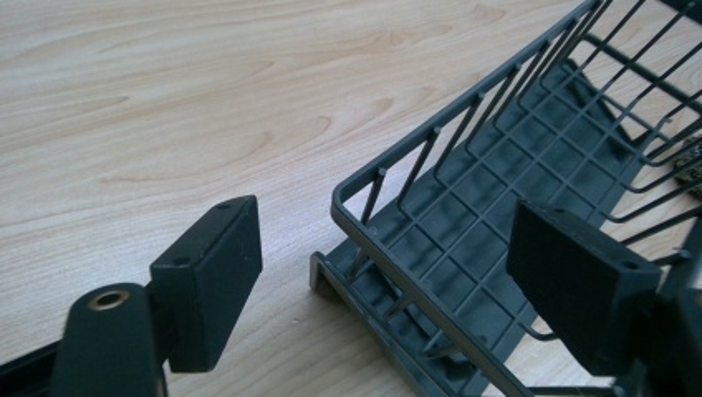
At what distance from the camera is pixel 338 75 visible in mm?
272

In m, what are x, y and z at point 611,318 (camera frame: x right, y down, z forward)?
(0.047, 0.022, 0.065)

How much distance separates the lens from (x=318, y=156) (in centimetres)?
23.5

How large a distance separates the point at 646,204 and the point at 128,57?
0.384 meters

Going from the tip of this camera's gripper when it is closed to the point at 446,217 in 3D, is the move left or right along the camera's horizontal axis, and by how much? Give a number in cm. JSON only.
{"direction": "right", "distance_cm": 4.8}

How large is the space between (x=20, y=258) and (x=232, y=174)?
0.364ft

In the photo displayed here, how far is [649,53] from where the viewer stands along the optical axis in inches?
13.80

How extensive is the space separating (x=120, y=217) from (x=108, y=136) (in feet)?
0.189

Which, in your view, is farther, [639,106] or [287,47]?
[639,106]

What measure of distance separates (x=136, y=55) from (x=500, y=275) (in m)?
0.283

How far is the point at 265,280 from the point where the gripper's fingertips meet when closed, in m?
0.104

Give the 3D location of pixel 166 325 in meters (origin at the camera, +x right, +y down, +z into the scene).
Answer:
(-0.033, 0.023, 0.064)

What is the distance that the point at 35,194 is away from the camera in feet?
0.640

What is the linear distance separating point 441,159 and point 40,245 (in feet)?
0.720

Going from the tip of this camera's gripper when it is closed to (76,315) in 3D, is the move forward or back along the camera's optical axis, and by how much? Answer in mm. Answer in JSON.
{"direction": "back", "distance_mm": 56}

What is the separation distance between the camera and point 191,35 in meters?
0.269

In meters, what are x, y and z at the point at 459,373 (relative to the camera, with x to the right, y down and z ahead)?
(0.054, 0.087, 0.178)

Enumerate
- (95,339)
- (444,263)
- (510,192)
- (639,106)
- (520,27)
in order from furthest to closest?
(520,27) > (639,106) > (510,192) > (444,263) > (95,339)

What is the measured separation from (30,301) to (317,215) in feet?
0.478

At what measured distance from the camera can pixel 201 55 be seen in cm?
26.1

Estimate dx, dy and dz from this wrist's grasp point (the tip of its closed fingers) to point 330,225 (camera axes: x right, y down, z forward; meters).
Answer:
(-0.022, 0.008, 0.099)

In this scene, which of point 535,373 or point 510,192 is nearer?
point 535,373

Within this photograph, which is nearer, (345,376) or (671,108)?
(345,376)

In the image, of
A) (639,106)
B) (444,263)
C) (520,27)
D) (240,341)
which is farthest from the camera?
(520,27)

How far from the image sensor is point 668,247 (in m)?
0.244

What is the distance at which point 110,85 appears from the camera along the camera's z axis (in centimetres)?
23.7

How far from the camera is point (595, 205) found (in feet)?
0.788
